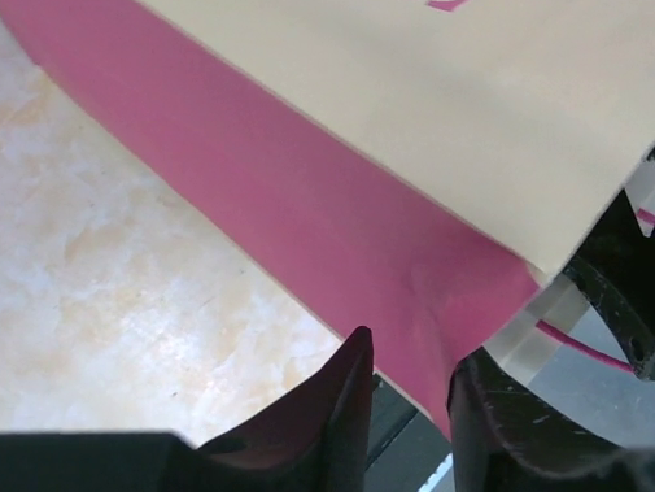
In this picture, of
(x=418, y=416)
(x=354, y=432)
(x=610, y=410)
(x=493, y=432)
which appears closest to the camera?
(x=493, y=432)

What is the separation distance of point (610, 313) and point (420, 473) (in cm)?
29.9

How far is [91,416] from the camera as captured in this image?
1.084ft

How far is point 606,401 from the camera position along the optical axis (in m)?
0.528

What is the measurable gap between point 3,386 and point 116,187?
0.117 meters

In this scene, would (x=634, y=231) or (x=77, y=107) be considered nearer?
(x=634, y=231)

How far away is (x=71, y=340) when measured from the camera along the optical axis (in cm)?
32.3

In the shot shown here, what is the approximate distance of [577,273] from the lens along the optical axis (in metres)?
0.186

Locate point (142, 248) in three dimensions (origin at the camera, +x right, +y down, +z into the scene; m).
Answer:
(-0.102, 0.002, 0.334)

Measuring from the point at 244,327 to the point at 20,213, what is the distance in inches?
5.32

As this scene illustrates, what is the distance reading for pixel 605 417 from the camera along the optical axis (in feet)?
1.741

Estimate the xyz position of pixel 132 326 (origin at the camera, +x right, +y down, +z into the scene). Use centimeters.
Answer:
(-10.9, 4.6, 33.5)

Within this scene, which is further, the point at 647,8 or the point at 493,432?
the point at 647,8

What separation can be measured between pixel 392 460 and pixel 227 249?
204 millimetres

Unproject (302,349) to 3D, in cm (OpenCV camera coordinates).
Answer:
(-1.5, 7.0, 38.3)

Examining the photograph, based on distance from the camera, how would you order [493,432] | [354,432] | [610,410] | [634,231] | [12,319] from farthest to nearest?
1. [610,410]
2. [12,319]
3. [634,231]
4. [354,432]
5. [493,432]

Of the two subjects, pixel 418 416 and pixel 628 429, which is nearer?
pixel 418 416

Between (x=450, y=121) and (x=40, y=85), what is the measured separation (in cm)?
26.4

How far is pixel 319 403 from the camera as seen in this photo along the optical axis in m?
0.092

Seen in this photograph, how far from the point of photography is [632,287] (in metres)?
0.170

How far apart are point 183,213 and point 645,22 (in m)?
0.280

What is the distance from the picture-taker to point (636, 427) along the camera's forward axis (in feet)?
1.823

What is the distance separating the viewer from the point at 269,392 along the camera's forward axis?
376mm
